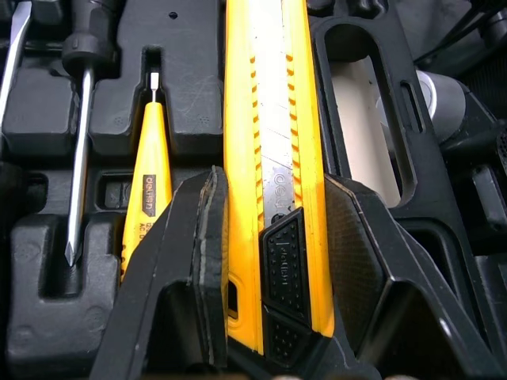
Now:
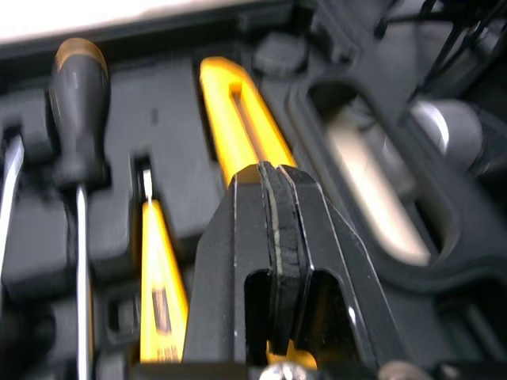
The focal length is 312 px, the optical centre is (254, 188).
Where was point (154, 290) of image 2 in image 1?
[145, 178]
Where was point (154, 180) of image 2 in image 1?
[161, 80]
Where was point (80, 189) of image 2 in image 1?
[88, 66]
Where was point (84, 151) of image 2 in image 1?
[97, 29]
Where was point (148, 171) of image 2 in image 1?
[157, 68]
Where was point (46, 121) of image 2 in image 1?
out of view
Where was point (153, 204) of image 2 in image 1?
[156, 101]
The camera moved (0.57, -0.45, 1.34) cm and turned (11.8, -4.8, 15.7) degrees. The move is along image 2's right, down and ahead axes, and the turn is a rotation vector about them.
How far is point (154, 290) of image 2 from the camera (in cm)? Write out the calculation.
In image 1: (145, 178)
Lens distortion: small
Without the rotation = (145, 178) rotated by (-11.8, 4.8, -15.7) degrees = (181, 268)
Shift in x = 181 - 154 = 27 px
Pixels from centre = 181 - 254 = -73 px
Depth = (focal length * move right - pixels from centre * move ahead) / shift = (312 * 0.57 - (-73) * 1.34) / 27 = (177.84 - (-97.82)) / 27 = 275.66 / 27 = 10.2 cm
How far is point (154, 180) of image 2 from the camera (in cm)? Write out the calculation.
In image 1: (161, 80)
Lens distortion: small
Without the rotation = (161, 80) rotated by (-11.8, 4.8, -15.7) degrees = (176, 172)
Shift in x = 176 - 154 = 22 px
Pixels from centre = 176 - 254 = -78 px
Depth = (focal length * move right - pixels from centre * move ahead) / shift = (312 * 0.57 - (-78) * 1.34) / 22 = (177.84 - (-104.52)) / 22 = 282.36 / 22 = 12.8 cm
